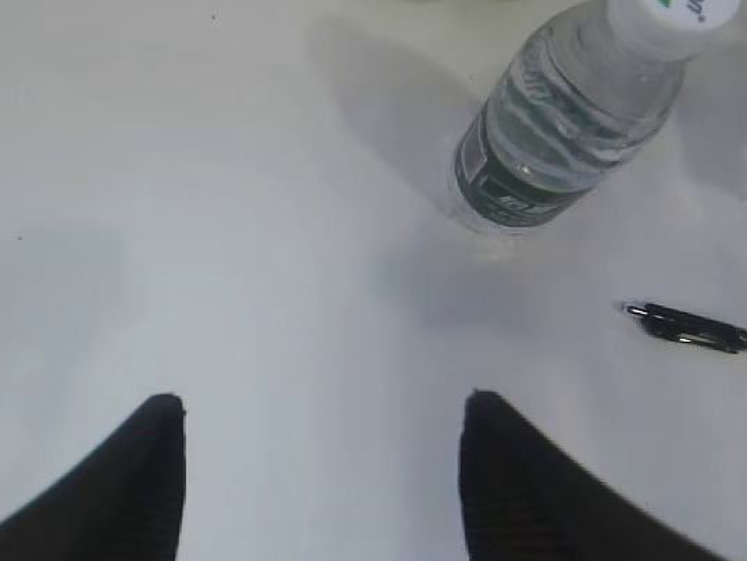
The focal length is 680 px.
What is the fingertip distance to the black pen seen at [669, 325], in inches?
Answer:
Around 11.2 inches, I'd say.
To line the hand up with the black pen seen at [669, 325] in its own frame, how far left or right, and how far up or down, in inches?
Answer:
Shift 6.9 inches right and 3.2 inches down.
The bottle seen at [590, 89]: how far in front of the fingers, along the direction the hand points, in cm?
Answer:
The bottle seen at [590, 89]: 13.2 centimetres.
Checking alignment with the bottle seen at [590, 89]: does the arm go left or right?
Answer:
Right for the bottle seen at [590, 89].
